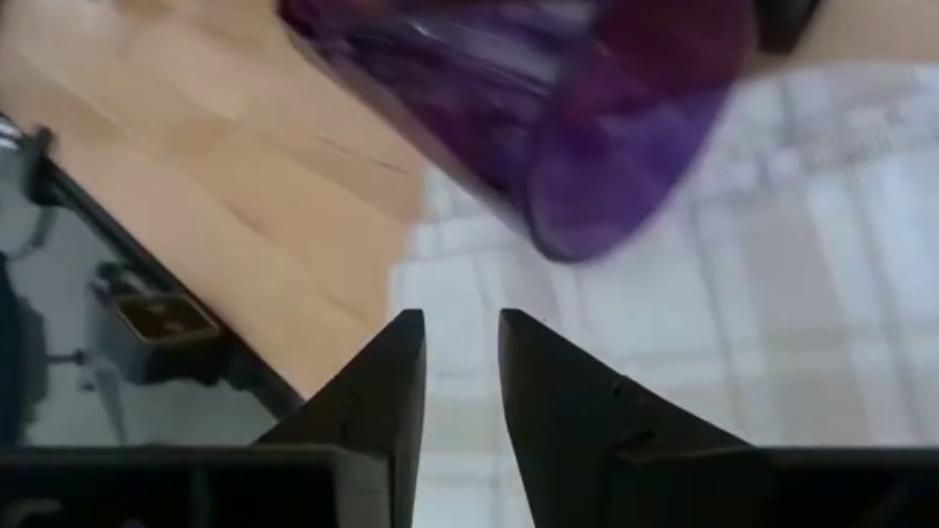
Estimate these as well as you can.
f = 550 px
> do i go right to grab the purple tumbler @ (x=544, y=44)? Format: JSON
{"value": true}
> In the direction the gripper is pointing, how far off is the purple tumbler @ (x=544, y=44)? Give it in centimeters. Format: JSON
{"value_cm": 3.6}
